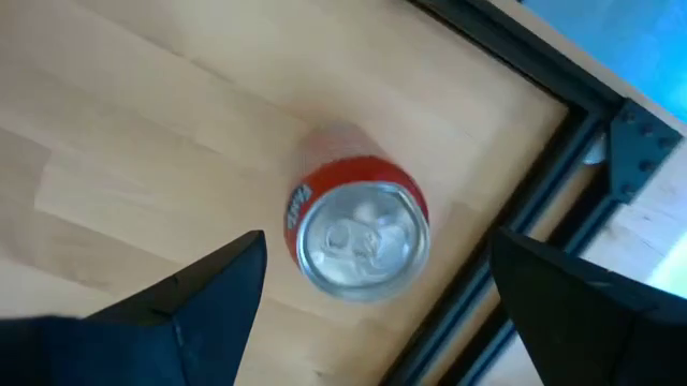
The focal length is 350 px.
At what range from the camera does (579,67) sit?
23.9 centimetres

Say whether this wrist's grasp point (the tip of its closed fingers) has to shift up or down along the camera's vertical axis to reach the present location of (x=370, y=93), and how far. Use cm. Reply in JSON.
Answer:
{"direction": "up", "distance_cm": 8.7}

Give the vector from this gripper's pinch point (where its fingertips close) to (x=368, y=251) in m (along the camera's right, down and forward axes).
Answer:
(0.000, 0.005, 0.032)

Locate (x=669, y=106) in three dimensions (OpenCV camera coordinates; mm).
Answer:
(248, -65, 262)

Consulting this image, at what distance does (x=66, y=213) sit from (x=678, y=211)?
478 millimetres

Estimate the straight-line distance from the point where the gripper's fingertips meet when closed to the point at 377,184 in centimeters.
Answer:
3.4

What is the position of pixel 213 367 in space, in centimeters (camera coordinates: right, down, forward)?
(-2.7, 3.7, 7.4)

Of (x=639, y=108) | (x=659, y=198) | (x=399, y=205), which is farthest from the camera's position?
(x=659, y=198)

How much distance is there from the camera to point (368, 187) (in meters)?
0.13

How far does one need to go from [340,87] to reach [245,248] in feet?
0.56

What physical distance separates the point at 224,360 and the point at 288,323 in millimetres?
227

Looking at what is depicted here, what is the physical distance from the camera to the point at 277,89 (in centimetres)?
23.4

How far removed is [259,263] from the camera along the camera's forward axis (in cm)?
10.0

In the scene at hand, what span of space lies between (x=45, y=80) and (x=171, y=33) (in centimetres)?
8.5

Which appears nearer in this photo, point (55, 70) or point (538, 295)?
point (538, 295)

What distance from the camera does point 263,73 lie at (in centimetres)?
23.0

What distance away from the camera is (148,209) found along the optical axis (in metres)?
0.25

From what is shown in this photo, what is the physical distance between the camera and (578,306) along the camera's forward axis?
0.07 m

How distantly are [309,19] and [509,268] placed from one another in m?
0.20

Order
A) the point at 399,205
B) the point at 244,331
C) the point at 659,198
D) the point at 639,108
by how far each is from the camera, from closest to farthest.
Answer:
1. the point at 244,331
2. the point at 399,205
3. the point at 639,108
4. the point at 659,198

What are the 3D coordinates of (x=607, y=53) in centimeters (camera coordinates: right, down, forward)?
(18.6, -9.8, 24.3)

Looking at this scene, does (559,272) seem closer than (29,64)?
Yes

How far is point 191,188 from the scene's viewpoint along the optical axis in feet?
0.82

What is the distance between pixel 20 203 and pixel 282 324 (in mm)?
209

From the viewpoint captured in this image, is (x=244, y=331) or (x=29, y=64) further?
(x=29, y=64)

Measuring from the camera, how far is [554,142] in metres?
0.26

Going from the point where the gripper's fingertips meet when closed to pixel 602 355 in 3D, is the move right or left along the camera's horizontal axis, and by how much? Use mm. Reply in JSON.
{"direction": "right", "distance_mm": 39}
